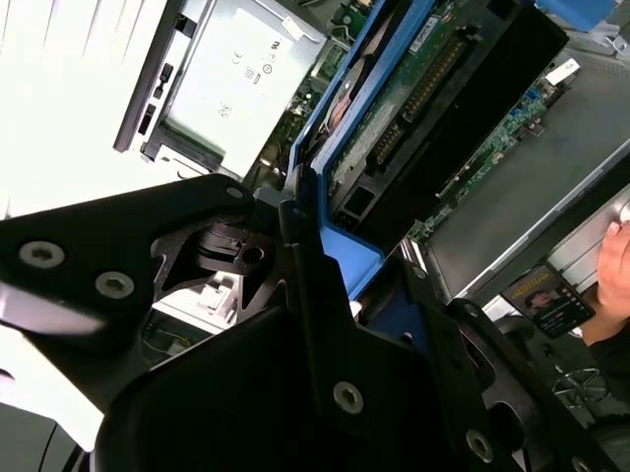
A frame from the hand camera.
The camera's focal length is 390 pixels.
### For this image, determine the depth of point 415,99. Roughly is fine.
0.11 meters.

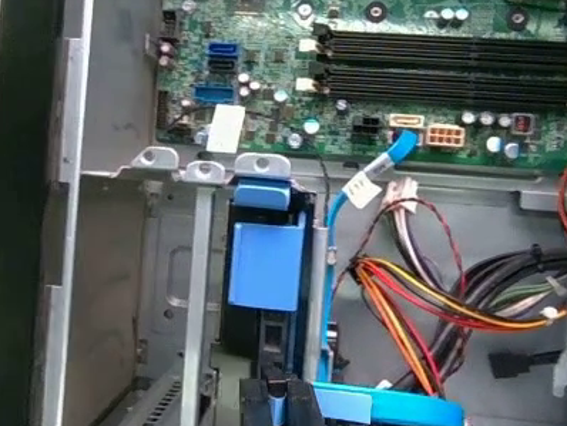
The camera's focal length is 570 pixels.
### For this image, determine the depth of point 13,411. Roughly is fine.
0.16 meters.

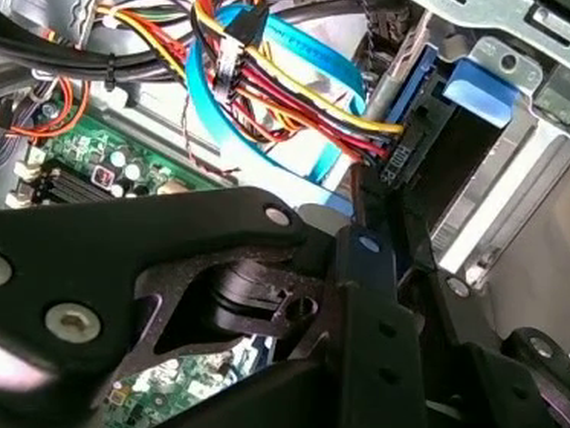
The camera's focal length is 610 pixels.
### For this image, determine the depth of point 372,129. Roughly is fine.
0.15 meters.

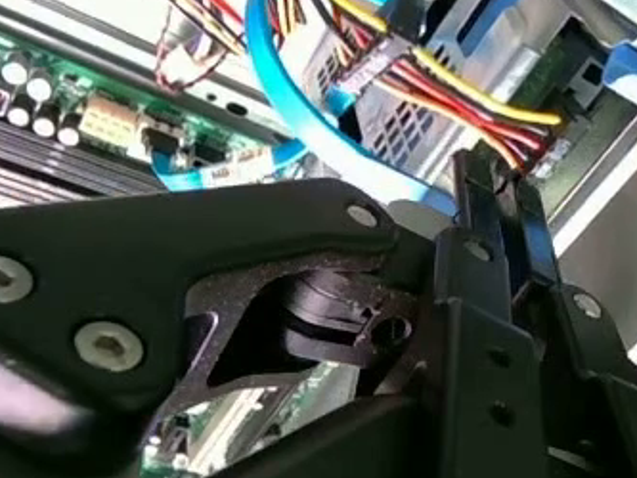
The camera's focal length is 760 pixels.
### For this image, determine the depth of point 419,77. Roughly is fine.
0.16 meters.

